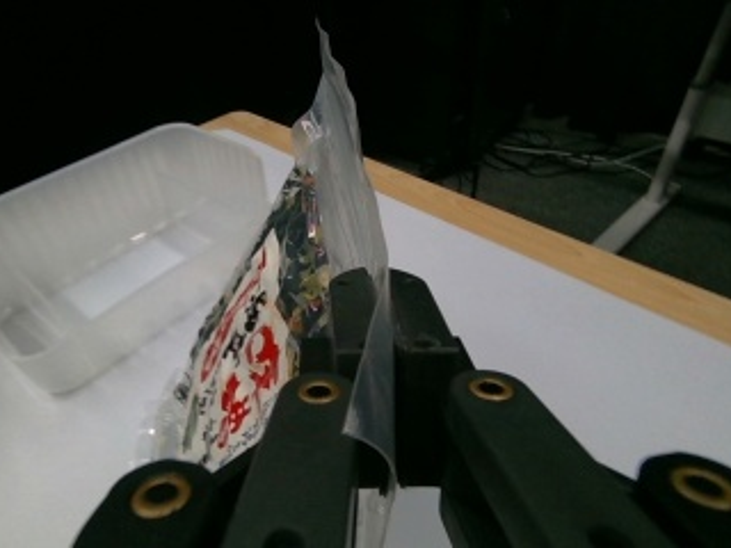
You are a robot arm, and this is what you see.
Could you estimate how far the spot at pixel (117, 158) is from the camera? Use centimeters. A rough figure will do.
42 cm
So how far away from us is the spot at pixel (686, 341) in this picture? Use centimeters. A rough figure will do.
36 cm
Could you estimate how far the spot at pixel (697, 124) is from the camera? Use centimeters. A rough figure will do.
149 cm
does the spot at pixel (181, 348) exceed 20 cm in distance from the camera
Yes
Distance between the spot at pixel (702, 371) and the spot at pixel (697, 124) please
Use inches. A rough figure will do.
57 in
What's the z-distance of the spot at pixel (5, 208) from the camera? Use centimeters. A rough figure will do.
37 cm
